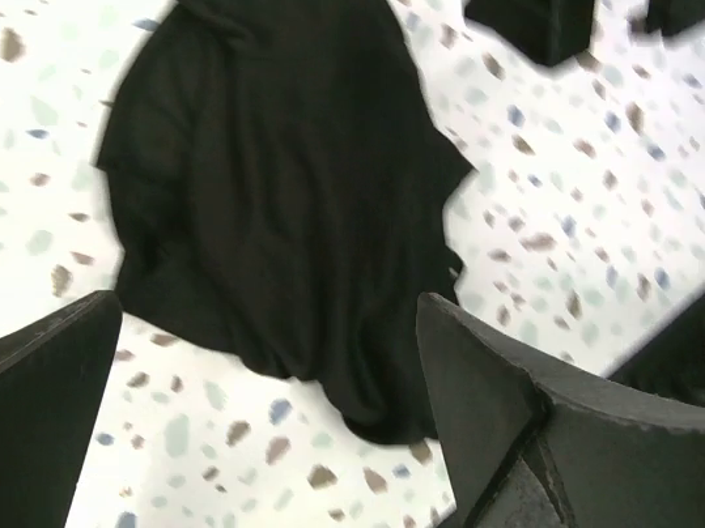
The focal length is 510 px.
Sighting down the gripper, is the black cloth seen at [276, 161] within 4 cm of that line? Answer yes or no.
=> No
The black cloth seen at [276, 161] — how far ahead of the fingertips along the approach axis?
=> About 16.1 cm along the axis.
